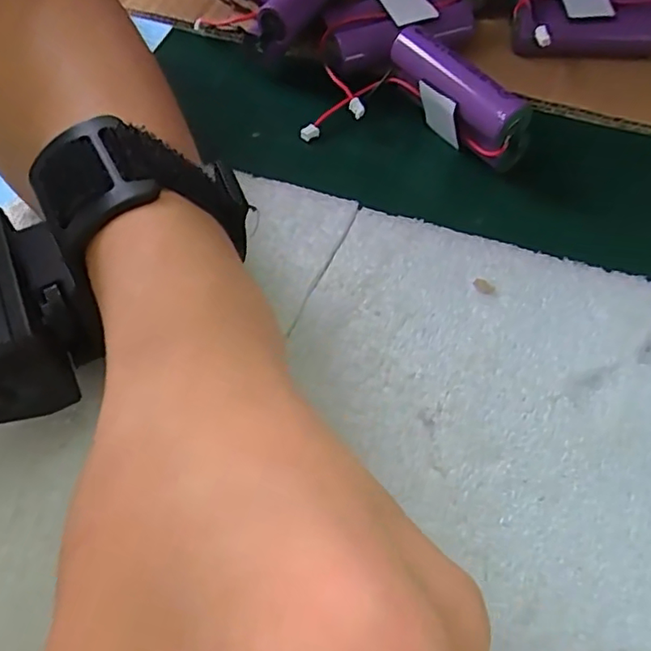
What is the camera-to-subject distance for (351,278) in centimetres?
20.2

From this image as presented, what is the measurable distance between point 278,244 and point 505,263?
0.277 feet

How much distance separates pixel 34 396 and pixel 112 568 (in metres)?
0.09

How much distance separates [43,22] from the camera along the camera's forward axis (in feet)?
0.66

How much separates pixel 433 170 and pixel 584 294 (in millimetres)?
92

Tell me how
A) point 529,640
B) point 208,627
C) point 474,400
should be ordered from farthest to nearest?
point 474,400, point 529,640, point 208,627

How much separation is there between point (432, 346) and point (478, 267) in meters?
0.04

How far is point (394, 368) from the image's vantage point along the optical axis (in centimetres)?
18.7

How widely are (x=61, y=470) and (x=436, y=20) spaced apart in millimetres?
241

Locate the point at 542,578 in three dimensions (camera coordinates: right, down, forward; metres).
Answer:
(0.060, 0.070, 0.155)

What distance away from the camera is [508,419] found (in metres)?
0.17

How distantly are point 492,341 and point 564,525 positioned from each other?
0.200ft

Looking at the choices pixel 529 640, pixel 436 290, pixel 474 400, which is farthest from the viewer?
pixel 436 290

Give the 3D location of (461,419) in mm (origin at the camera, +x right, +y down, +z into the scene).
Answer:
(43, 30, 176)

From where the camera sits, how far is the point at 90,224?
146mm

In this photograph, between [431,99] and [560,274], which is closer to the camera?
[560,274]

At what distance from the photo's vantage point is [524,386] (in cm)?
18.0

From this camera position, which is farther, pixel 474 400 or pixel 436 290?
pixel 436 290

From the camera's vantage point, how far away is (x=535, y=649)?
147 mm

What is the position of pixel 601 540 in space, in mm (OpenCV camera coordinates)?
(78, 61, 158)

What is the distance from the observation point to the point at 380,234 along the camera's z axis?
21.4cm

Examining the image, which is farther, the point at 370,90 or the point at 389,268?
the point at 370,90

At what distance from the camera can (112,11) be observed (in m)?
0.21
